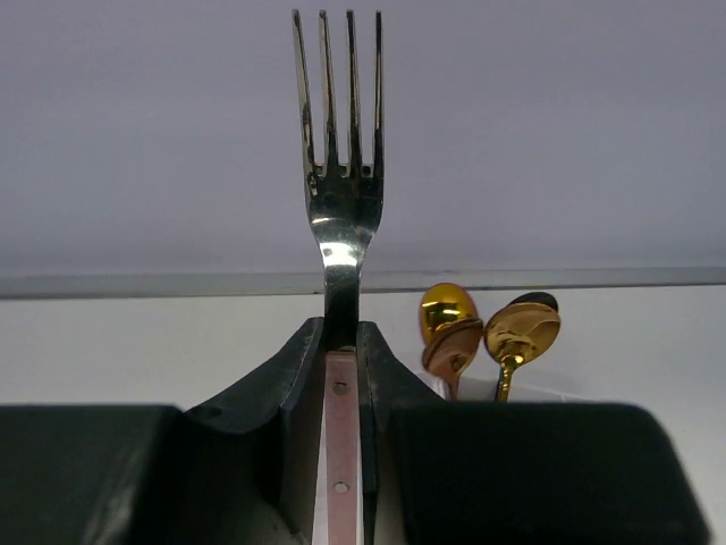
### Say the depth of pixel (407, 378). Roughly is fine. Say it as you would aloud.
Ninety-four millimetres.

### For the log: distance between pixel (610, 396) and pixel (57, 100)? Roughly is fine. Say it as you would aloud.
Five hundred twenty-one millimetres.

### What's the distance from my viewpoint to pixel (571, 165)? Roughly is fine. Say it as you would aloud.
Three hundred eighty-three millimetres.

### Measure how far pixel (657, 115) and pixel (302, 428) are from each other. Roughly is fine. Say it as you would aloud.
Three hundred eighty-seven millimetres.

### Do you think pixel (610, 396) or pixel (302, 428) is closer to the camera?
Pixel (302, 428).

